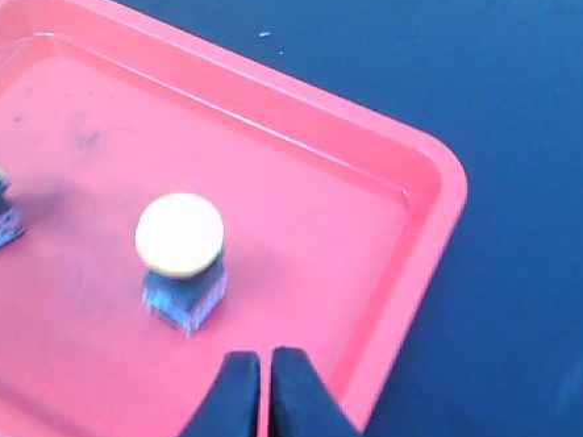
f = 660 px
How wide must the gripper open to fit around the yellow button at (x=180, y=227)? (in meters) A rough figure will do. 0.04 meters.
